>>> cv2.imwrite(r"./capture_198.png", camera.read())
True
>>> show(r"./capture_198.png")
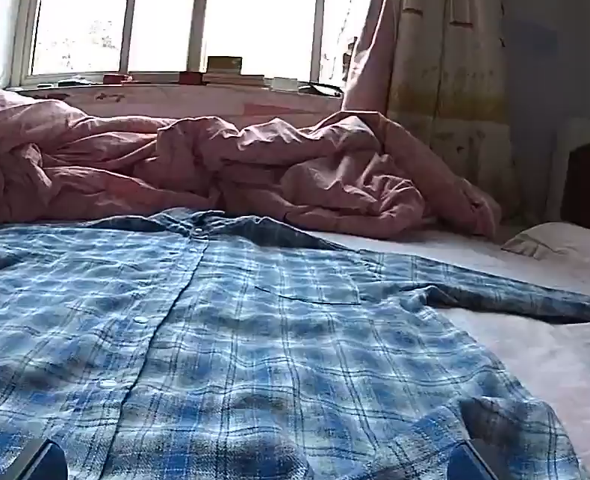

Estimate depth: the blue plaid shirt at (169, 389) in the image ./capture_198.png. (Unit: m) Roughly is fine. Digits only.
0.3
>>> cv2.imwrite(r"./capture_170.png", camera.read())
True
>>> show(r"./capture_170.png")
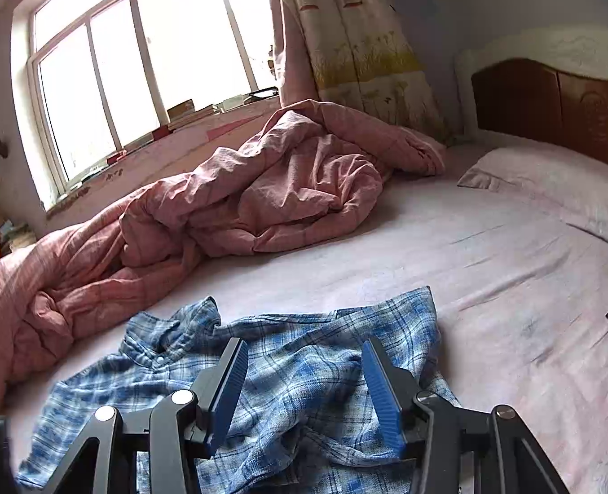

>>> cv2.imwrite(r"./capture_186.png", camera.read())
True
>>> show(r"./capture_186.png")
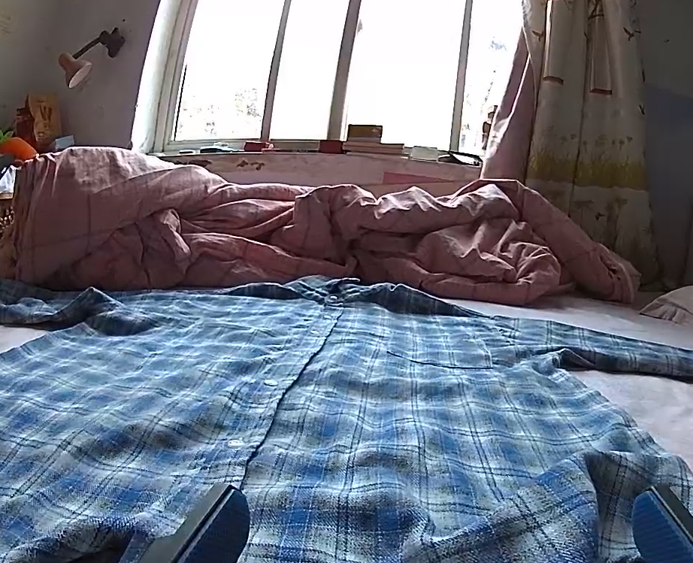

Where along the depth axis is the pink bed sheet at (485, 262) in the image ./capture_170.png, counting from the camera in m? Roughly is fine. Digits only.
0.4
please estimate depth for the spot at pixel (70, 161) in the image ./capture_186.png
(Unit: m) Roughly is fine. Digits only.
0.7
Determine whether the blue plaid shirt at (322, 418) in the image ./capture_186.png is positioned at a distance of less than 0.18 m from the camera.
no
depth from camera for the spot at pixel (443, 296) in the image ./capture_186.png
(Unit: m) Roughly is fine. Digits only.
0.9
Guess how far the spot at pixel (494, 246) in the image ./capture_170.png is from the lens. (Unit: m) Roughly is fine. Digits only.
0.4
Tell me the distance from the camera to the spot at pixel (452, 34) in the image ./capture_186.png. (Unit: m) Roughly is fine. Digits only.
1.6
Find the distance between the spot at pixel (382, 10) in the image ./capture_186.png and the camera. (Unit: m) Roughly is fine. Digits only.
1.7
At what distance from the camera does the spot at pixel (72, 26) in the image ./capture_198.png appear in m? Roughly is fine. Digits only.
1.6
